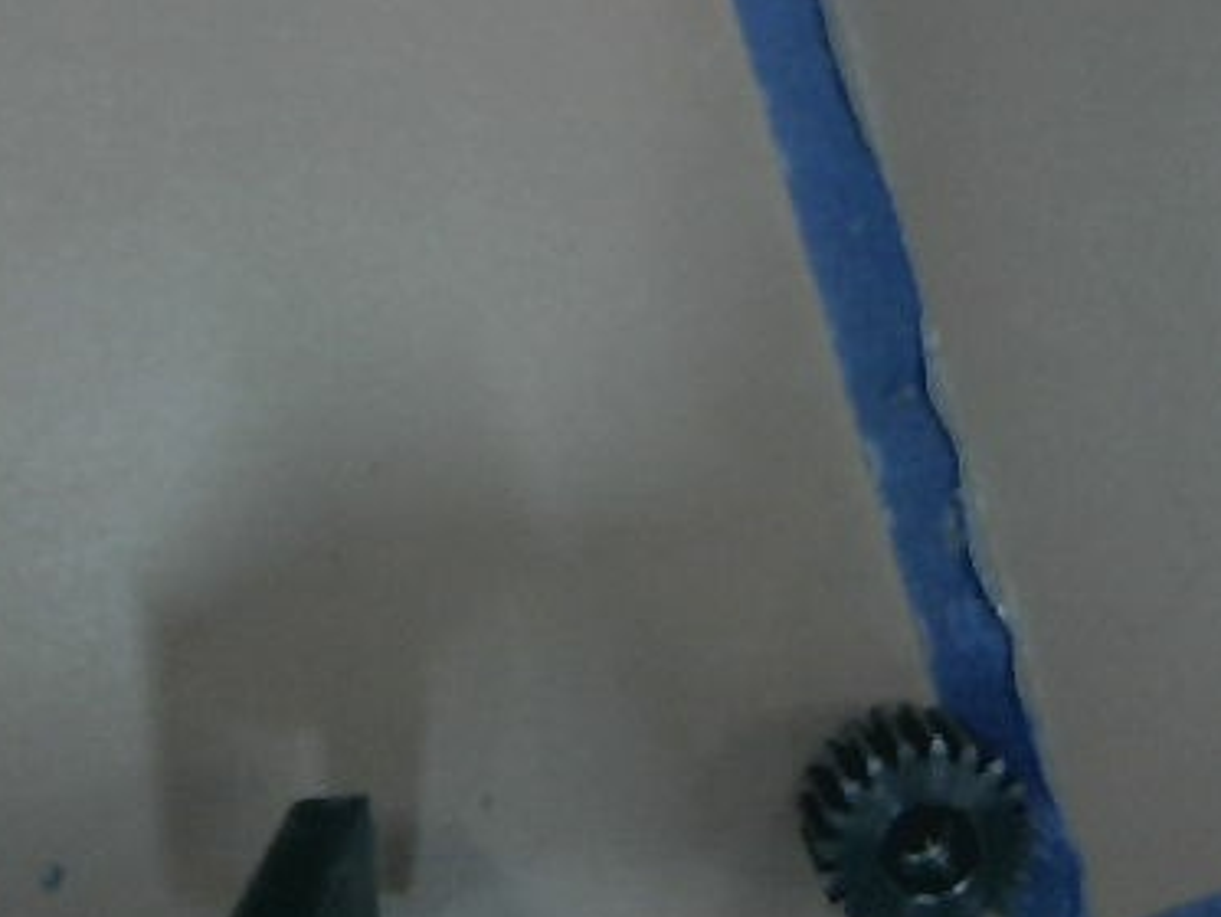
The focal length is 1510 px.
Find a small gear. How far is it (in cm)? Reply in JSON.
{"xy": [918, 817], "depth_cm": 15.3}
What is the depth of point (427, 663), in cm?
14.9
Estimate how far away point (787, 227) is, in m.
0.149
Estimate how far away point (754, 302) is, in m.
0.150
